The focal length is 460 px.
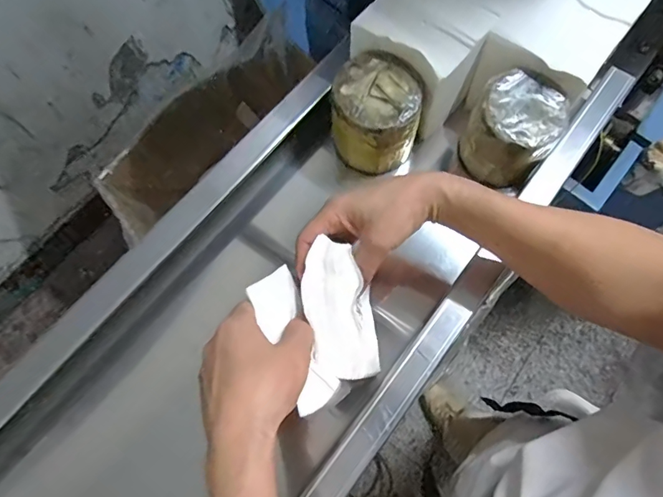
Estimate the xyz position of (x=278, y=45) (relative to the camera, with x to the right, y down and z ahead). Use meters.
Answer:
(-0.094, -0.365, 0.839)

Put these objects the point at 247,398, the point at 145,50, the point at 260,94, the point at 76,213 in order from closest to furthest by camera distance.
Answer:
the point at 247,398 → the point at 260,94 → the point at 145,50 → the point at 76,213

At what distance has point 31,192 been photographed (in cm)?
127.0

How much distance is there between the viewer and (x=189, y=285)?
35.38 inches

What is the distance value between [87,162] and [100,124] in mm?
114

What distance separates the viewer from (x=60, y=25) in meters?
1.077

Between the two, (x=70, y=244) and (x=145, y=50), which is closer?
(x=145, y=50)

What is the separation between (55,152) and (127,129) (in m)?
0.204

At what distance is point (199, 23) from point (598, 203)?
1.181 meters

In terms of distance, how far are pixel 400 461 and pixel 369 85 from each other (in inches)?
45.15

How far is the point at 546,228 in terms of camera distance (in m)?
0.364

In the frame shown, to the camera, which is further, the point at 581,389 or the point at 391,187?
the point at 581,389

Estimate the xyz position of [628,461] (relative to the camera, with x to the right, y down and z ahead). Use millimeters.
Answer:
(200, 144, 294)

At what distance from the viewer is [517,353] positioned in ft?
4.510

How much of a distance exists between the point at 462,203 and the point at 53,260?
1441mm

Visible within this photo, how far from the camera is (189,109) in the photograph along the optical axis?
858mm

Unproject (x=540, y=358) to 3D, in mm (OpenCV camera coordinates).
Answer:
(642, 337, 1363)

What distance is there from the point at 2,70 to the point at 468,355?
53.69 inches

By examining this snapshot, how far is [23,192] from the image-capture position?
125.4 cm

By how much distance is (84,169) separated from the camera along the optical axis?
52.61 inches

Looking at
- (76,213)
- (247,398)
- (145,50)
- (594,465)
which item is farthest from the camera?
(76,213)

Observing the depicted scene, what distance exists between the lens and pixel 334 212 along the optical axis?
0.400 metres

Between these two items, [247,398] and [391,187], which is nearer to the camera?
[247,398]
